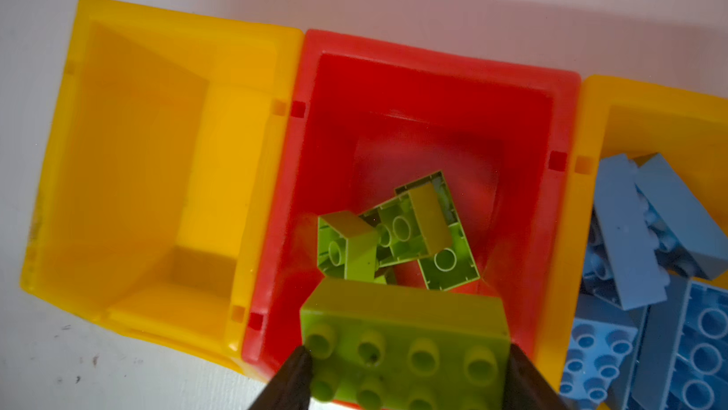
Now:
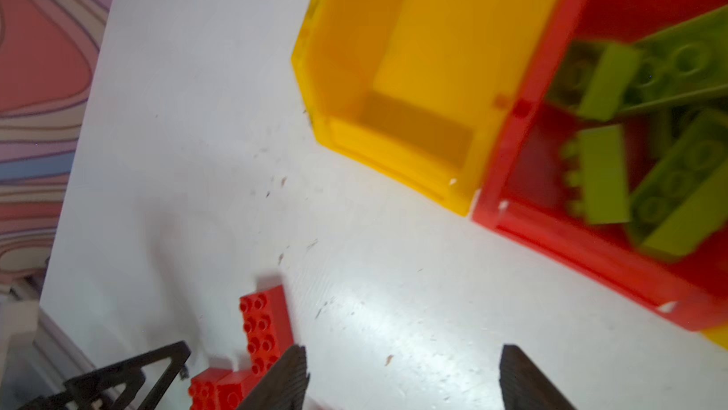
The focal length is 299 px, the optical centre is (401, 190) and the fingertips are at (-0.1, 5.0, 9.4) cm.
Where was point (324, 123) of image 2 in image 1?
[102, 318]
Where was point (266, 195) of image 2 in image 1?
[77, 381]
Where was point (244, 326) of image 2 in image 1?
out of view
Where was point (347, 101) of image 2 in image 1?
[133, 279]
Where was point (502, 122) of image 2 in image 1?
[241, 335]
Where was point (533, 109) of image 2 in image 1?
[265, 320]
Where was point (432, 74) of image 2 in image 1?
[236, 221]
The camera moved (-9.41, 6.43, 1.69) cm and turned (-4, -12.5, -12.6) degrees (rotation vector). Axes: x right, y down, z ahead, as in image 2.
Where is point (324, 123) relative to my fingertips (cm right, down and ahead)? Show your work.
In image 1: (102, 318)
Lens distortion: small
Without the rotation = (102, 318) rotated by (4, 12.5, 12.6) degrees = (200, 226)
Parallax in x = 200 - 324 = -124 px
Pixels from centre = 200 - 401 = -201 px
Depth = (focal length · move right - pixels from centre · move ahead) / parallax = (299 · (-9.41) - (-201) · 1.69) / (-124) = (-2813.59 - (-339.69)) / (-124) = -2473.9 / (-124) = 20.0 cm
Right of the camera ≈ -5.1 cm
Down from the camera ≈ -4.2 cm
Offset = (right, down, depth) - fingertips = (-5.1, -4.2, 20.0) - (-0.1, 5.0, 9.4) = (-5.0, -9.2, 10.6) cm
If I closed now, would that point be between the fingertips? no
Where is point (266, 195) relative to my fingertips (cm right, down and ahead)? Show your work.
In image 1: (77, 381)
Lens distortion: small
Without the rotation = (77, 381) rotated by (4, 12.5, 12.6) degrees = (177, 270)
Parallax in x = 177 - 266 = -89 px
Pixels from centre = 177 - 401 = -224 px
Depth = (focal length · move right - pixels from centre · move ahead) / parallax = (299 · (-9.41) - (-224) · 1.69) / (-89) = (-2813.59 - (-378.56)) / (-89) = -2435.03 / (-89) = 27.4 cm
Right of the camera = (x - centre x) · depth / focal length = (266 - 401) · 27.4 / 299 = -12.4 cm
Down from the camera = (y - centre y) · depth / focal length = (195 - 190) · 27.4 / 299 = 0.5 cm
Offset = (right, down, depth) - fingertips = (-12.4, 0.5, 27.4) - (-0.1, 5.0, 9.4) = (-12.3, -4.5, 18.0) cm
If I closed now, would that point be between the fingertips? no
